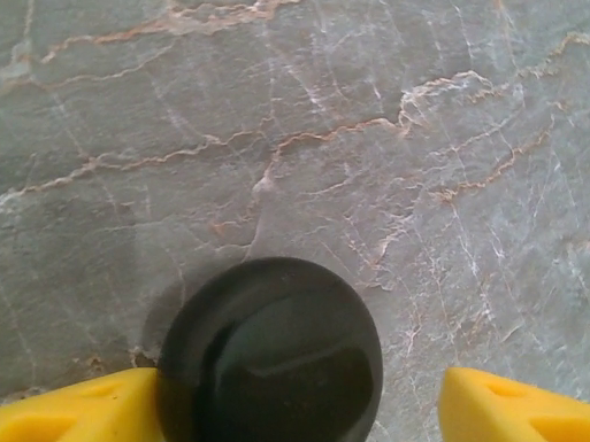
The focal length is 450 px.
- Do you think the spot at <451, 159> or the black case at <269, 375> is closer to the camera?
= black case at <269, 375>
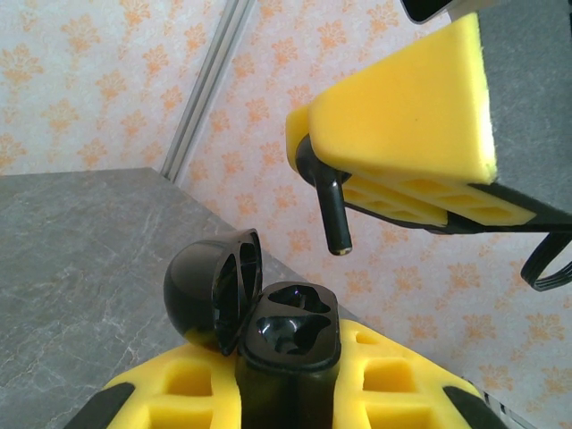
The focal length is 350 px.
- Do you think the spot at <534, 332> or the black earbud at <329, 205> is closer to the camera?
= black earbud at <329, 205>
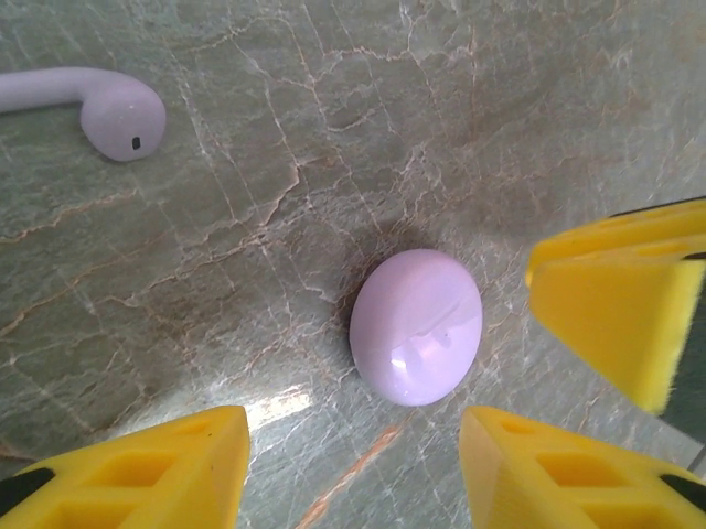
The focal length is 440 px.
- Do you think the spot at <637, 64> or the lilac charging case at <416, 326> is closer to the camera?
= lilac charging case at <416, 326>
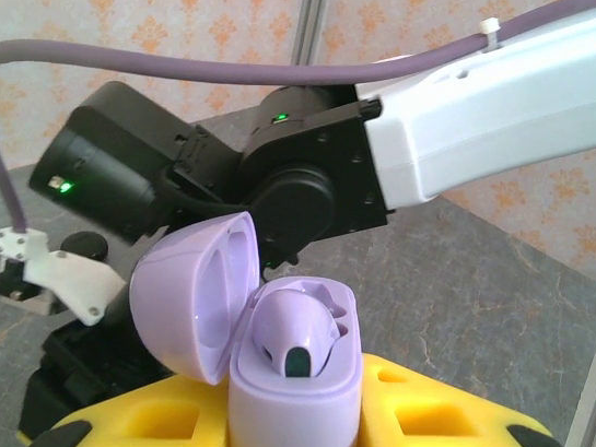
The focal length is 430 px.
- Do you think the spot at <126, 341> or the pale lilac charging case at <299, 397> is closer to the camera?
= pale lilac charging case at <299, 397>
